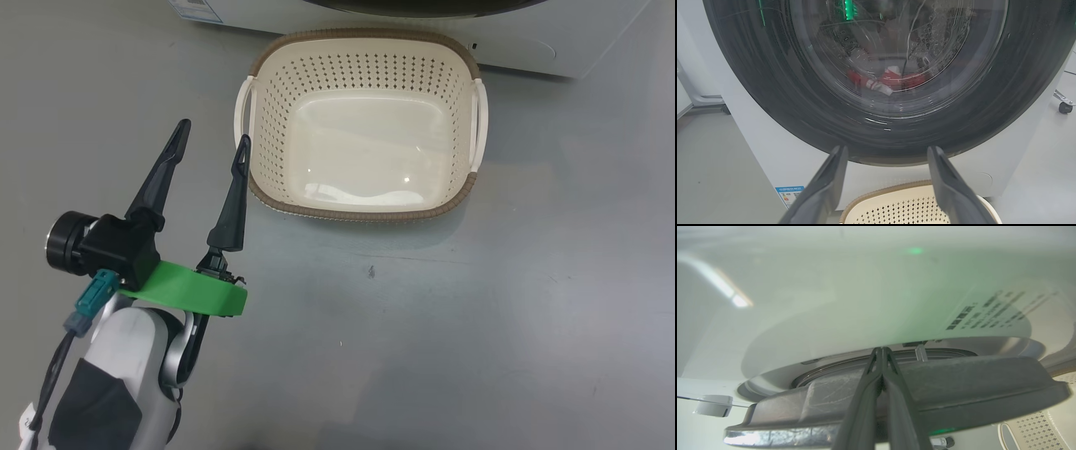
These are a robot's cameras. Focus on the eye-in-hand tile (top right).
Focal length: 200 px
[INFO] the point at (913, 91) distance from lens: 39.1 centimeters
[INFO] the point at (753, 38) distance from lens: 26.7 centimeters
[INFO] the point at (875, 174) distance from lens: 42.1 centimeters
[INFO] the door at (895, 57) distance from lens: 38.7 centimeters
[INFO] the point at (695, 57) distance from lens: 91.0 centimeters
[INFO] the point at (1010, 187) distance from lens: 55.0 centimeters
